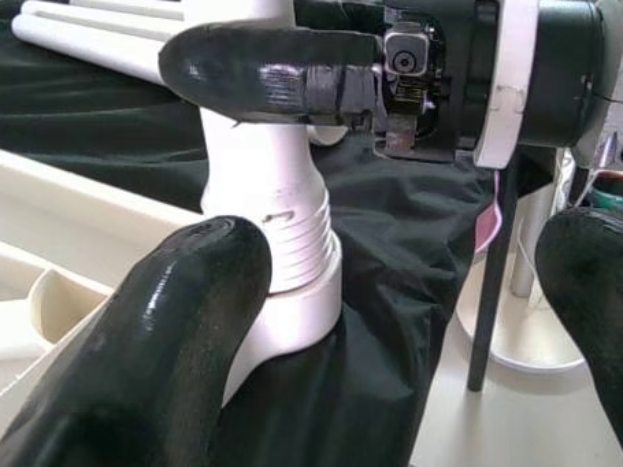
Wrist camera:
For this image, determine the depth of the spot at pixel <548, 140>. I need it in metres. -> Somewhere near 0.162 metres.
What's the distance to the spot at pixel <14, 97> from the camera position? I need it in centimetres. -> The spot at pixel <14, 97> sits about 44.4 centimetres away.
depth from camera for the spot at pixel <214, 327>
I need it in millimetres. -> The spot at pixel <214, 327> sits about 78 millimetres away.
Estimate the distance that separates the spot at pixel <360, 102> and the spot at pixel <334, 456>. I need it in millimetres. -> 125 millimetres or so.
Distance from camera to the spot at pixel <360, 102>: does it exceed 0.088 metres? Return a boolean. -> True
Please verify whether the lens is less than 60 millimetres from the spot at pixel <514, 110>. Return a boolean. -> False
